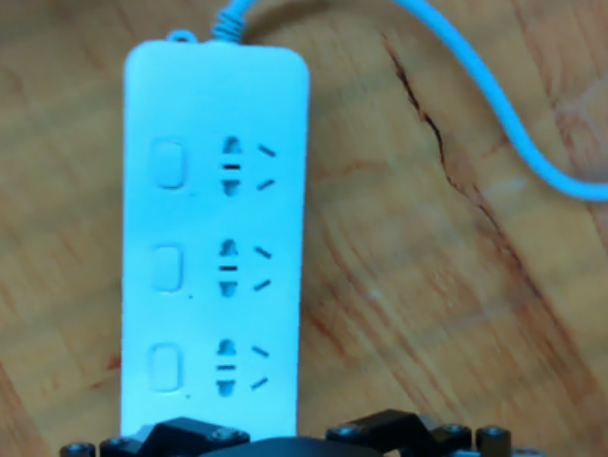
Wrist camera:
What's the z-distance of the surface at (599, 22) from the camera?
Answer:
about 322 millimeters
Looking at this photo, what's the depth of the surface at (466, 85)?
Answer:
about 318 millimeters
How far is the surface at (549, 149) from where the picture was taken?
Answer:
about 324 millimeters
